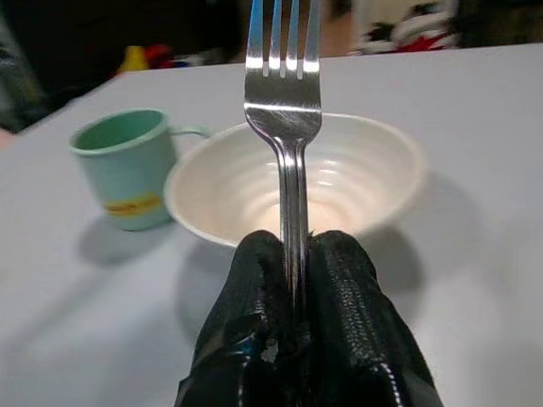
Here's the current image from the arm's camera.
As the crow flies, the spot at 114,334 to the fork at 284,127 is 18.7 centimeters.
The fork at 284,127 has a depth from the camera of 11.7 centimeters.
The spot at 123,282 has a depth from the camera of 27.2 centimeters.
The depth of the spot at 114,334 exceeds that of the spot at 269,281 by 16.2 centimeters.
